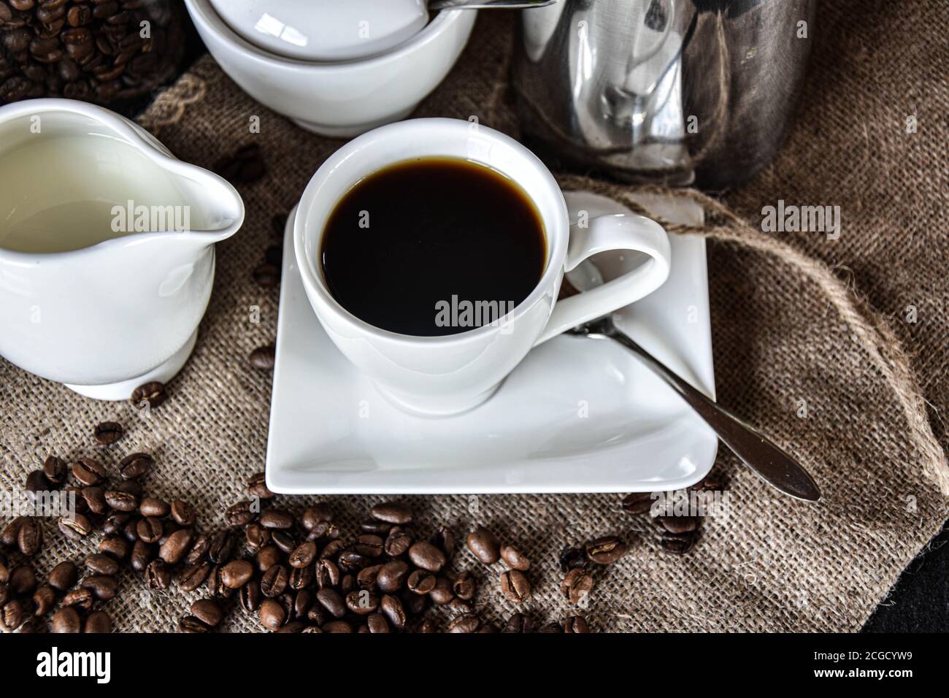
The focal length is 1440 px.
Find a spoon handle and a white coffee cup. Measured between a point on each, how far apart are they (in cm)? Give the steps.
Spoon handle: at (734, 432), depth ~ 44.7 cm
White coffee cup: at (521, 327), depth ~ 40.8 cm
Gap in the image plane ~ 7.5 cm
Depth gap = 44.7 - 40.8 = 3.9 cm
Straight-line distance = sqrt(gap in the image plane**2 + depth gap**2) = sqrt(7.5**2 + 3.9**2) = 8.5 cm
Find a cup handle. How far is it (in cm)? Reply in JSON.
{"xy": [619, 286], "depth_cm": 43.4}
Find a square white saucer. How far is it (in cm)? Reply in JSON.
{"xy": [525, 416], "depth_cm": 46.2}
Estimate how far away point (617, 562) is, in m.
0.46
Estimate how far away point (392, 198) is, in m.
0.43
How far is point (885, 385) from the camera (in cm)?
47.9
